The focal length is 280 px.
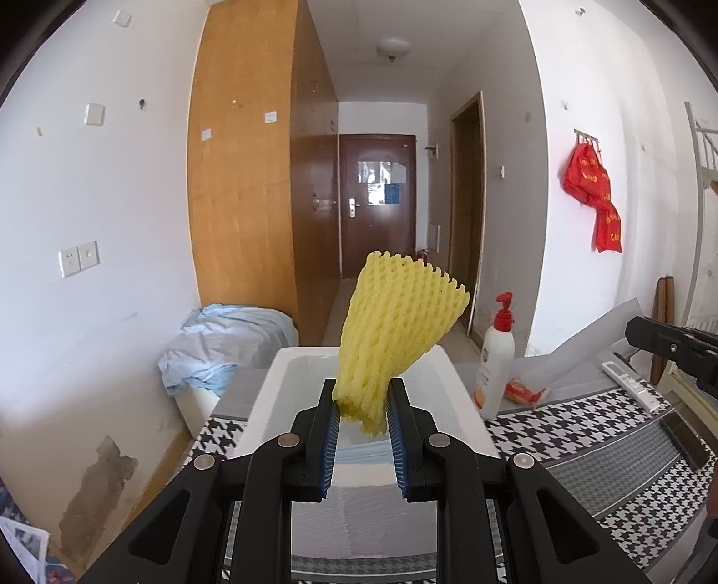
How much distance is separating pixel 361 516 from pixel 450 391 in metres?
0.125

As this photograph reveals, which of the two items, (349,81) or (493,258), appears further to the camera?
(349,81)

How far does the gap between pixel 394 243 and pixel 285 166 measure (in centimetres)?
269.6

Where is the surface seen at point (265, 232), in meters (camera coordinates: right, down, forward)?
(-0.455, -0.296, 1.291)

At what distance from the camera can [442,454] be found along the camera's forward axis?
0.066 meters

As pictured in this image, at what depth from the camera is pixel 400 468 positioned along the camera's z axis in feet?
0.232

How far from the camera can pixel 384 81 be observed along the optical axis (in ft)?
8.255

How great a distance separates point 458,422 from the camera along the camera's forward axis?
18.2cm

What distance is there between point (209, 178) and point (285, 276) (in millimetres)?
662

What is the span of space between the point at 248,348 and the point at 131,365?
0.522 m

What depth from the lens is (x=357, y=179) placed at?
3511 millimetres

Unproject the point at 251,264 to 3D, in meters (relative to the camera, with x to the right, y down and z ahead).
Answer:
(-0.543, -0.143, 1.342)

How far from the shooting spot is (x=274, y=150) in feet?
3.830

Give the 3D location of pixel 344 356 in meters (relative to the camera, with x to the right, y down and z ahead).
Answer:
(-0.006, 0.025, 0.108)

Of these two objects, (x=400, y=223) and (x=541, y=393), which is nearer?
(x=541, y=393)

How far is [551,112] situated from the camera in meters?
0.951

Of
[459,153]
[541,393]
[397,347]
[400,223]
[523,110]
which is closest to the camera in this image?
[397,347]

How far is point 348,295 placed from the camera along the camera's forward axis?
10.509 feet

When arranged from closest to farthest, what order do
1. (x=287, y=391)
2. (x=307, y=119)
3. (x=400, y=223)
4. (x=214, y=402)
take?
1. (x=287, y=391)
2. (x=214, y=402)
3. (x=307, y=119)
4. (x=400, y=223)

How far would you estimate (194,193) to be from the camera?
1.220 metres

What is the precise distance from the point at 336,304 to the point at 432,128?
2533 millimetres

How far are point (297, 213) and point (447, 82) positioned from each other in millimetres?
2384

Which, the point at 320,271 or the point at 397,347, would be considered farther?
the point at 320,271
